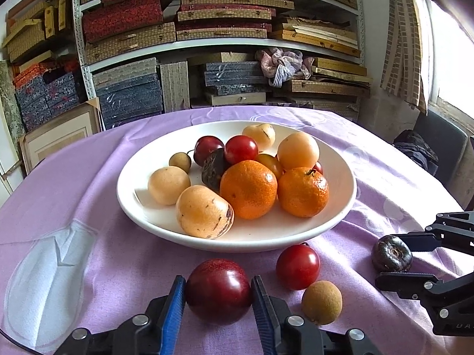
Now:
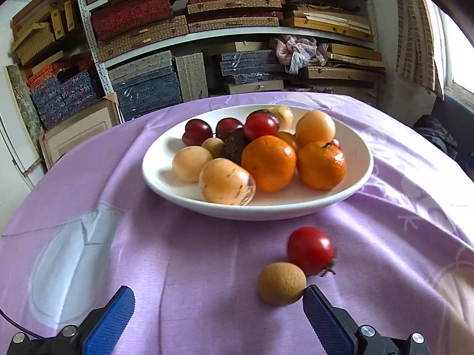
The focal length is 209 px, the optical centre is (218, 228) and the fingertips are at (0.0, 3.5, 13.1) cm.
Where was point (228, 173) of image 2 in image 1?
[207, 204]
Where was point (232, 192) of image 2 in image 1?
[210, 223]
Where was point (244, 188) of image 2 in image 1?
[223, 220]
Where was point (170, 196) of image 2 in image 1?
[144, 224]
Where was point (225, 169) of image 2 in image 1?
[204, 199]
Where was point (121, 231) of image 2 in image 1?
[95, 256]
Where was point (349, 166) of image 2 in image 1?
[332, 193]
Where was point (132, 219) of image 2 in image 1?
[106, 243]
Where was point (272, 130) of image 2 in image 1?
[254, 153]
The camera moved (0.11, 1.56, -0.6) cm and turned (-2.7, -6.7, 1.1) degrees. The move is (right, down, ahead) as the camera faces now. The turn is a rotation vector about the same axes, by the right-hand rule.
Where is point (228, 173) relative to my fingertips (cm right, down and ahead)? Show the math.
Same point in image 1: (207, 204)
Lens distortion: small
Corrected for the turn = (207, 204) rotated by (2.7, 6.7, -1.1) degrees = (231, 194)
Parallax in y = 194 - 173 = 21 px
Pixels from centre = 194 - 228 = -34 px
Depth = (focal length · move down - pixels from centre · move ahead) / parallax = (209 · 1.56 - (-34) · (-0.6)) / 21 = (326.04 - 20.4) / 21 = 305.64 / 21 = 14.6 cm
Right of the camera = (x - centre x) · depth / focal length = (228 - 218) · 14.6 / 209 = 0.7 cm
Down from the camera = (y - centre y) · depth / focal length = (173 - 228) · 14.6 / 209 = -3.8 cm
Offset = (right, down, depth) - fingertips = (0.7, -3.8, 14.6) - (0.0, 3.5, 13.1) = (0.7, -7.3, 1.5) cm
Between the fingers? no
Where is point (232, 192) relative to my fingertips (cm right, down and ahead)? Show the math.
Same point in image 1: (210, 223)
Lens distortion: small
Corrected for the turn = (210, 223) rotated by (2.7, 6.7, -1.1) degrees = (234, 213)
Parallax in y = 213 - 192 = 21 px
Pixels from centre = 213 - 228 = -15 px
Depth = (focal length · move down - pixels from centre · move ahead) / parallax = (209 · 1.56 - (-15) · (-0.6)) / 21 = (326.04 - 9) / 21 = 317.04 / 21 = 15.1 cm
Right of the camera = (x - centre x) · depth / focal length = (232 - 218) · 15.1 / 209 = 1.0 cm
Down from the camera = (y - centre y) · depth / focal length = (192 - 228) · 15.1 / 209 = -2.6 cm
Offset = (right, down, depth) - fingertips = (1.0, -2.6, 15.1) - (0.0, 3.5, 13.1) = (1.0, -6.1, 2.0) cm
Between the fingers? no
